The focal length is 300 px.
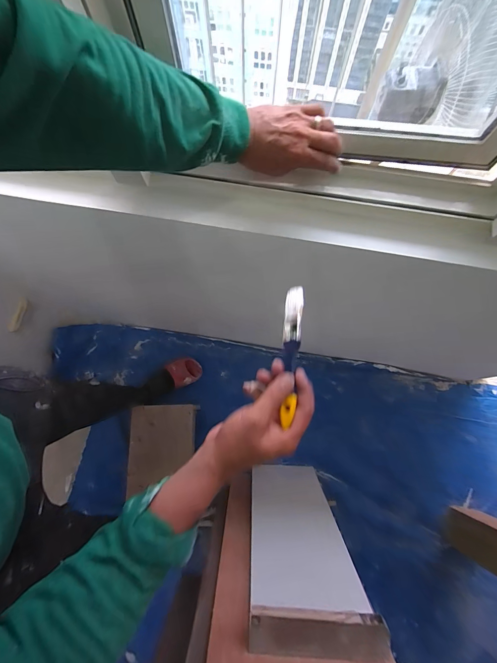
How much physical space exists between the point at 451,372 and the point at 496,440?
13.84 inches

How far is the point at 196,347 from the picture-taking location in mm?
1363

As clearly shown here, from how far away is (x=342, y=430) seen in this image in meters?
1.270

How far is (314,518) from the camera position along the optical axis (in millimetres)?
945

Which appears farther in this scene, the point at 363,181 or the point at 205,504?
the point at 363,181

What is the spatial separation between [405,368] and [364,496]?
54.6 cm

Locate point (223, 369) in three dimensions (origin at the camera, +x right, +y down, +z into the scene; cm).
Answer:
(-11.0, 16.9, 132.7)

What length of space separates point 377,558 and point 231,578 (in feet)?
2.250

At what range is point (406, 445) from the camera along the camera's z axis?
126.6cm

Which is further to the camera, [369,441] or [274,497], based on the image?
[369,441]

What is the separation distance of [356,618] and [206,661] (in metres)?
0.285

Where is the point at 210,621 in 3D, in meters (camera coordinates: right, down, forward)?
(-0.082, 0.626, 0.651)

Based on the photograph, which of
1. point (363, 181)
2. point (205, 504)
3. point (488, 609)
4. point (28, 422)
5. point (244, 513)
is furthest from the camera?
point (488, 609)

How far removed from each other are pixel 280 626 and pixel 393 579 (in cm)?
86.0

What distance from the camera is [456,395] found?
1300mm

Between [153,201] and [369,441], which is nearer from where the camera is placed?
[153,201]

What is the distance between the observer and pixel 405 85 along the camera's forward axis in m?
0.793

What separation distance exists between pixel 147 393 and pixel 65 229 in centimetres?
63.9

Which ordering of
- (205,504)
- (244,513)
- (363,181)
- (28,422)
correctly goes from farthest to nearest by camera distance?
(244,513)
(28,422)
(363,181)
(205,504)

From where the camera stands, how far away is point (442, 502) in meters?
1.183

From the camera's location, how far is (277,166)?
1.361ft

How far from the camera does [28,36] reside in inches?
8.10

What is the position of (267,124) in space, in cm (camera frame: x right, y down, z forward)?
(2.4, -26.5, 38.5)
